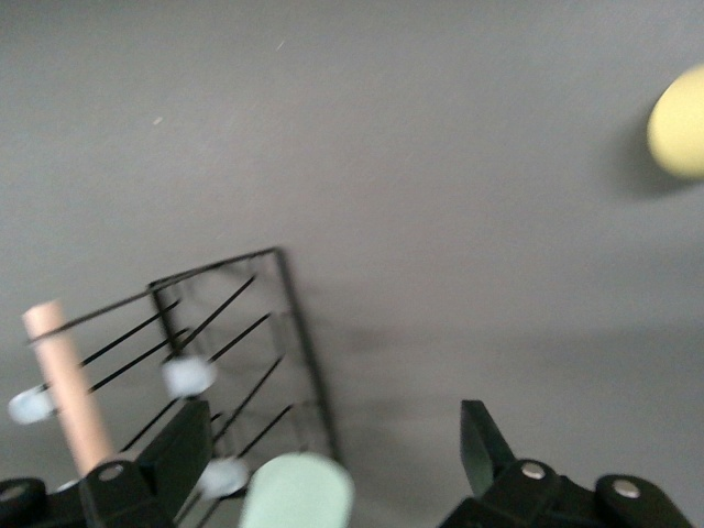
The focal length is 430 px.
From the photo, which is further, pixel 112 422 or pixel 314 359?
pixel 112 422

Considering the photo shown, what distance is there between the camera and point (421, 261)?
35.5cm

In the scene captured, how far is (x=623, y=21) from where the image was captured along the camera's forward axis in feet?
0.98

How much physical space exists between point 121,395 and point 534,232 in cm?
42.4

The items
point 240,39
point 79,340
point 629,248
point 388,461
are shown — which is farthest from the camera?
point 79,340

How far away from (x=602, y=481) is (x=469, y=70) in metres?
0.30

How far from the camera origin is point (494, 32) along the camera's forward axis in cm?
31.4

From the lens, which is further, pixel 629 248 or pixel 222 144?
pixel 222 144

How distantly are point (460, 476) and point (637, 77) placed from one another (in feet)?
1.16

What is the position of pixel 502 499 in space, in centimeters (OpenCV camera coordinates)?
(3.2, 5.1, 9.1)

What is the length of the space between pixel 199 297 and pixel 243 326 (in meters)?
0.05

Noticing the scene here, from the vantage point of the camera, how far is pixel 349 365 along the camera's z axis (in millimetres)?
384

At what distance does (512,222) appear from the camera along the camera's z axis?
1.106ft

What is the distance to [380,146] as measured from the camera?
34.4cm

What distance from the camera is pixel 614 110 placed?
31.0 centimetres

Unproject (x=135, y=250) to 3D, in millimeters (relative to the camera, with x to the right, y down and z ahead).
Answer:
(-206, -14, 399)

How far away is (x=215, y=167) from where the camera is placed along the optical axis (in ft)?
1.22

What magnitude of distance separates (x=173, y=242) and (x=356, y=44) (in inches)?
9.24

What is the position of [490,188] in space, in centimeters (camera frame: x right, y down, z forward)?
(10.6, -6.1, 33.5)

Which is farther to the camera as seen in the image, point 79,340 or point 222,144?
point 79,340

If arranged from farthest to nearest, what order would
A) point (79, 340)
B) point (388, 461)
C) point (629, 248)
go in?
point (79, 340) > point (388, 461) > point (629, 248)

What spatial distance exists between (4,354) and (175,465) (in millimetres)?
457

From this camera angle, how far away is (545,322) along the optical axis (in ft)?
1.14
